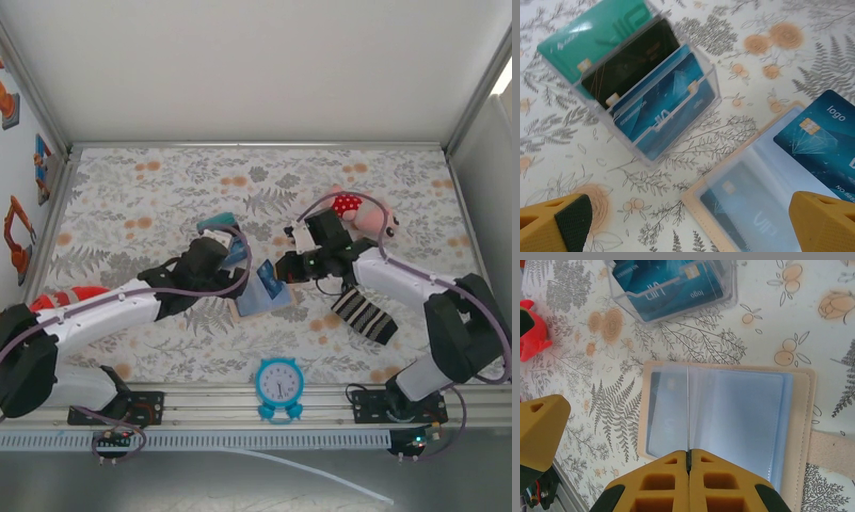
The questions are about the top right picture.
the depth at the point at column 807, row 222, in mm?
Around 81 millimetres.

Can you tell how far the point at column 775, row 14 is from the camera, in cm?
Around 26.0 centimetres.

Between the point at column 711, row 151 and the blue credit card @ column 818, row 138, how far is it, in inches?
Around 3.7 inches.

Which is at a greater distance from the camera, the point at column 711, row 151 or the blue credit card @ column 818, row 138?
The point at column 711, row 151.

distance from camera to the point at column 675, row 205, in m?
Around 0.190 metres.

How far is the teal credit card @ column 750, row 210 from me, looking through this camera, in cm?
Around 18.4 centimetres.

